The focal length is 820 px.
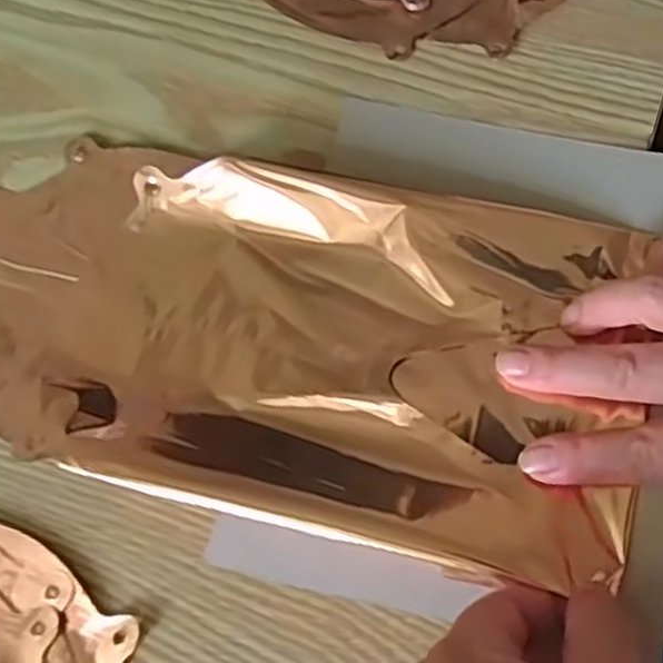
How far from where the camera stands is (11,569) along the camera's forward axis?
32.9cm

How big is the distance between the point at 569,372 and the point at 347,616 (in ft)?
0.378

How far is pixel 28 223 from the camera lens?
364mm

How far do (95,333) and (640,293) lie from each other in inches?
8.26

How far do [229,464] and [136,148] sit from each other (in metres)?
0.141

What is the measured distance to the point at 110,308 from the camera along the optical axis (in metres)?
0.347

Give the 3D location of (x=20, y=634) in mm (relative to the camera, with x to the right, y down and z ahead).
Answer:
(-103, 103, 323)

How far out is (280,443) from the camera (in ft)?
1.023

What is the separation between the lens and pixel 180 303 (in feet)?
1.116

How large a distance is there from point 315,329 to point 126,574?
0.355 feet

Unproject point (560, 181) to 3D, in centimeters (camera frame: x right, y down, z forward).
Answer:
(9.5, -6.2, 32.1)

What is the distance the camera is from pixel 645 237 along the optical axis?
30.5cm

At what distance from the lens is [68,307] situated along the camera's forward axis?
1.154ft

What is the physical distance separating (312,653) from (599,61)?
0.848 feet

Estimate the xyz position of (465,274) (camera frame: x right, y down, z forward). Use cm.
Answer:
(5.4, -2.3, 31.4)

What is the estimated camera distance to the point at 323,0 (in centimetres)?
36.5

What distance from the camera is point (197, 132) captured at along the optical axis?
36.1 cm
